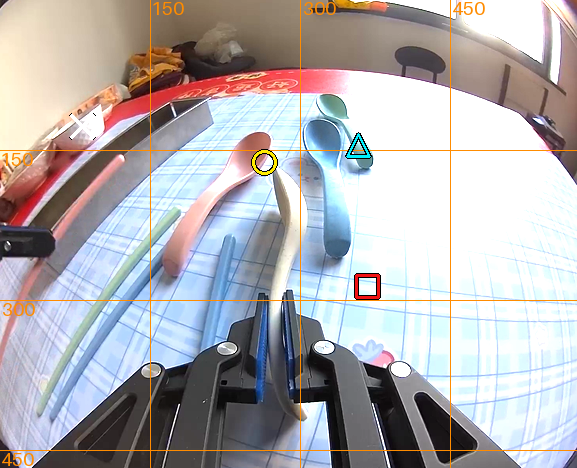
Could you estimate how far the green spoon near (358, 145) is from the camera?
19.8 cm
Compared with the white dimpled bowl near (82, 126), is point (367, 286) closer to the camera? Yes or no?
yes
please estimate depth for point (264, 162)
19.8 cm
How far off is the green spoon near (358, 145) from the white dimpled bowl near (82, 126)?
54.2 cm
